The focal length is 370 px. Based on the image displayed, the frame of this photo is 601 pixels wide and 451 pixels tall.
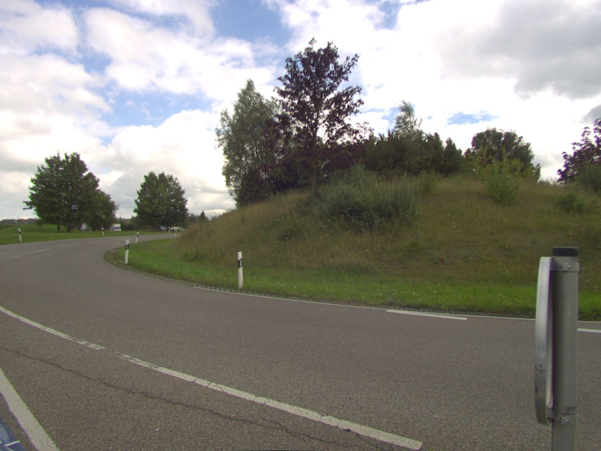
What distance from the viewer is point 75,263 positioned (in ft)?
54.1

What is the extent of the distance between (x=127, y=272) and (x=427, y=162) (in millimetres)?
21863

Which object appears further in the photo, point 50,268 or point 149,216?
point 149,216

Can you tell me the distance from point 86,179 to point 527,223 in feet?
173

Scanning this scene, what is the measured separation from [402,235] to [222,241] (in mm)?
9499

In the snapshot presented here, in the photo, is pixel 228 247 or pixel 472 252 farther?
pixel 228 247

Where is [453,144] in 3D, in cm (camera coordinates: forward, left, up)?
(2920, -1159, 601)

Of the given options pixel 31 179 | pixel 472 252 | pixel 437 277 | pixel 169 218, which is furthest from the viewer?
pixel 169 218

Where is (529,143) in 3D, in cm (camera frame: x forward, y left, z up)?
(4305, -2527, 883)

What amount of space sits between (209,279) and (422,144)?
69.3ft

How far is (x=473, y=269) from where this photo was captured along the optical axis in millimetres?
12476

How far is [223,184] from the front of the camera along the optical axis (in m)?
30.0

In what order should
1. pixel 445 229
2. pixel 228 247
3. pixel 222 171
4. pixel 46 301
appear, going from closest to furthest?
pixel 46 301 → pixel 445 229 → pixel 228 247 → pixel 222 171

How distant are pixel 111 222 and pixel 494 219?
73.5 m

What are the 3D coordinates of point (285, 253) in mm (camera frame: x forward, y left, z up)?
(15646, 634, -1121)

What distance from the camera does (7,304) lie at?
7290mm

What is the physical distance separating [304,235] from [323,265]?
9.20 feet

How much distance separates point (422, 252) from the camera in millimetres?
13614

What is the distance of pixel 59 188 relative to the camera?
48862 mm

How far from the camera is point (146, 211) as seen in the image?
216 ft

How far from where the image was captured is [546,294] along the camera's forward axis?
9681mm

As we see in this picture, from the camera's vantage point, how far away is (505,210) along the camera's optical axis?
52.9 feet

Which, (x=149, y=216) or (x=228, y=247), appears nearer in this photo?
(x=228, y=247)
